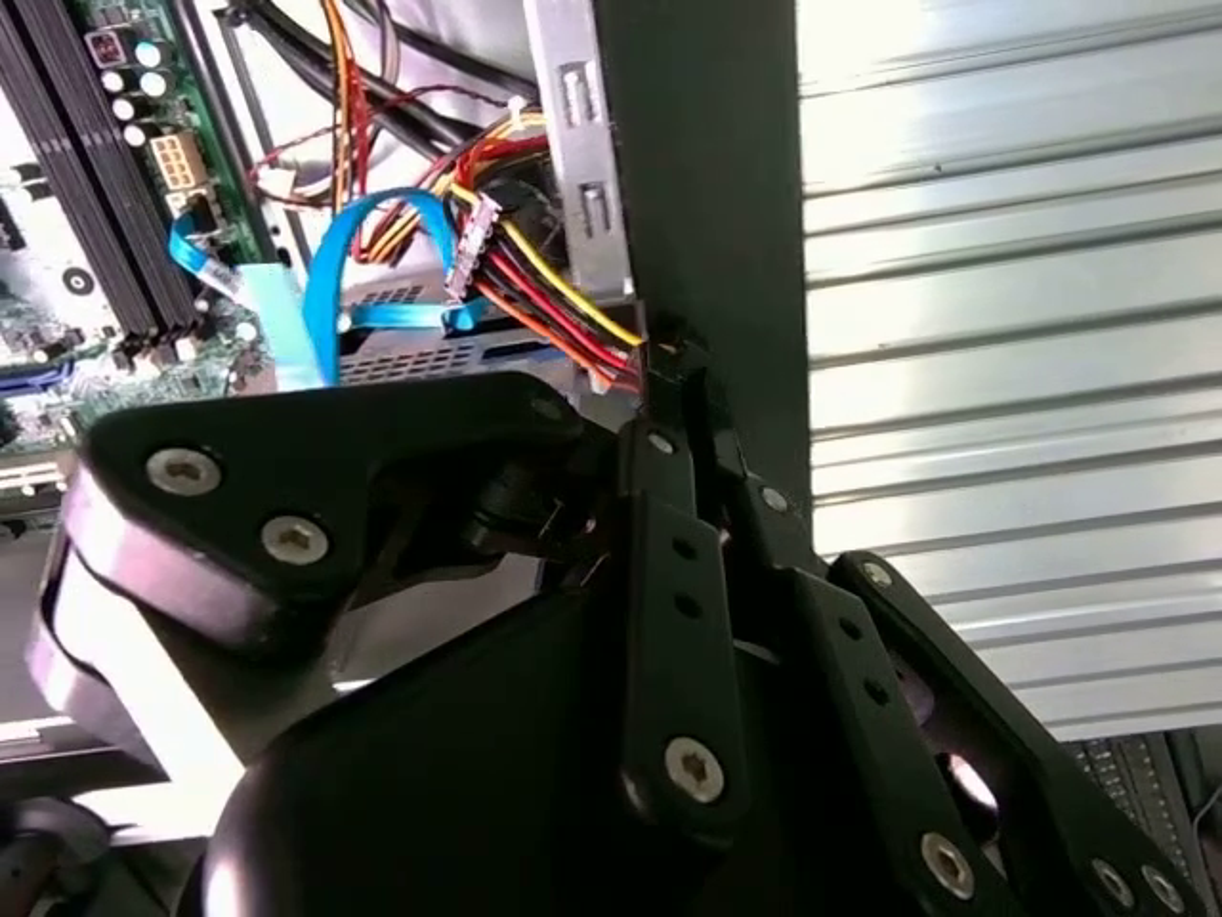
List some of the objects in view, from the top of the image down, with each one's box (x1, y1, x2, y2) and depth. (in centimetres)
black cable: [344, 0, 538, 101], 28.9 cm
black cable: [246, 0, 481, 147], 24.2 cm
green motherboard: [0, 0, 267, 541], 28.2 cm
black cable: [244, 10, 441, 160], 24.8 cm
white cable connector: [258, 166, 298, 197], 30.0 cm
blue ribbon cable: [302, 187, 456, 386], 14.8 cm
blue ribbon cable: [168, 214, 210, 275], 26.4 cm
blue ribbon cable: [241, 262, 325, 392], 12.4 cm

